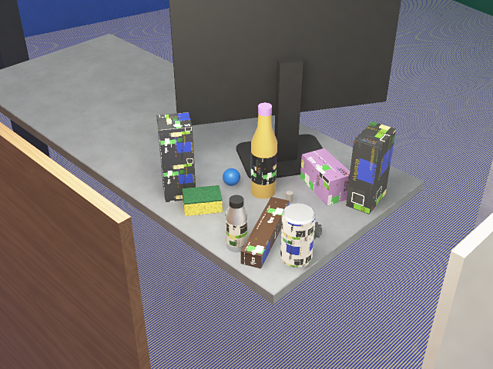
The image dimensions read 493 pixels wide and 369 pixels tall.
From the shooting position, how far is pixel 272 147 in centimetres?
142.1

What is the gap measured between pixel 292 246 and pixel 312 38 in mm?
500

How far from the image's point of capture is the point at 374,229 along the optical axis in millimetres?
2812

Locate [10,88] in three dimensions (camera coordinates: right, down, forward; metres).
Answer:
(-0.723, -0.296, 1.951)

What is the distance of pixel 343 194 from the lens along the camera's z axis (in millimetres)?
1479

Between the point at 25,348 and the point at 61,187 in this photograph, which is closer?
the point at 61,187

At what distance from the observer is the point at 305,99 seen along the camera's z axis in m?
1.550

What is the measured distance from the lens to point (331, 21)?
1.447 metres

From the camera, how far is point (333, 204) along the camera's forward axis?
148.0 cm

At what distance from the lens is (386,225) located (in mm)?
2834

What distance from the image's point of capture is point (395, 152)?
10.893ft

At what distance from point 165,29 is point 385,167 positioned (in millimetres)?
3518

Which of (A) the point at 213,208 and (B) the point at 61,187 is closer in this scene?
(B) the point at 61,187

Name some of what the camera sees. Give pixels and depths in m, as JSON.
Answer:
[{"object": "monitor", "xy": [280, 62], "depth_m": 1.452}]

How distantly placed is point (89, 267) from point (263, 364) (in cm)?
137.2

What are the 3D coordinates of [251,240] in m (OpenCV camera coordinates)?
(0.010, 0.116, 1.321)

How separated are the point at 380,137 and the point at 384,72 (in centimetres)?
25.6

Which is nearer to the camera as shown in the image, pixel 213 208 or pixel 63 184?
pixel 63 184
